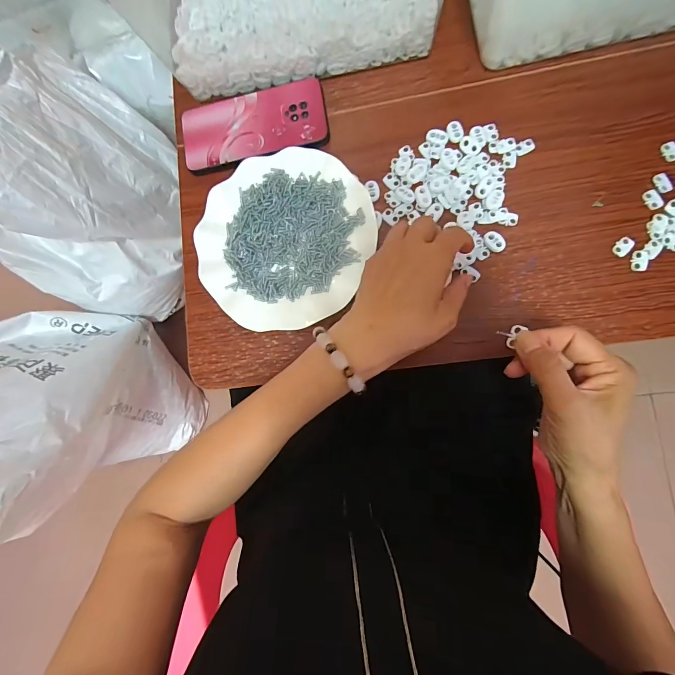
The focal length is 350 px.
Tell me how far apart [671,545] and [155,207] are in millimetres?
1275

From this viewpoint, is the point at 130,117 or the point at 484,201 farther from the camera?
the point at 130,117

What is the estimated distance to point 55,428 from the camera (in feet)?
1.61

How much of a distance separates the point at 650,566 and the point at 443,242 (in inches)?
39.89

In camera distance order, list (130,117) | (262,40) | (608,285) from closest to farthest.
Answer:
(608,285) → (262,40) → (130,117)

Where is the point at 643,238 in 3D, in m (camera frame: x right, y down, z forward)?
(0.288, -0.093, 0.325)

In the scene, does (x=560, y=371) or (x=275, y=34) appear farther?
(x=275, y=34)

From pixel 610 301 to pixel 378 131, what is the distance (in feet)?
0.96

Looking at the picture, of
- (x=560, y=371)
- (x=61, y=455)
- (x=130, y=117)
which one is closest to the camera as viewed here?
(x=560, y=371)

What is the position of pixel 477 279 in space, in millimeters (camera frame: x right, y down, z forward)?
(139, -58, 345)

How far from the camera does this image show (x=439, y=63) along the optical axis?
37.8 centimetres

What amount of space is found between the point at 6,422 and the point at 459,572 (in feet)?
1.96

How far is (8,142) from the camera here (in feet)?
1.50

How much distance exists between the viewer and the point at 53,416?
19.57 inches

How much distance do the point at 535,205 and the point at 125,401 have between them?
77.0 centimetres

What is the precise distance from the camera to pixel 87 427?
53.7 centimetres

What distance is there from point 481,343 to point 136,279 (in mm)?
634

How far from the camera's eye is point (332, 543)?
0.38m

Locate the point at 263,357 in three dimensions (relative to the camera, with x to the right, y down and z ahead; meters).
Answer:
(-0.079, 0.021, 0.373)

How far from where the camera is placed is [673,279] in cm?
32.1

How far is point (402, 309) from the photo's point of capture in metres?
0.25

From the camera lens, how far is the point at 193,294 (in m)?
0.39

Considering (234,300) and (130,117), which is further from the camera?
(130,117)
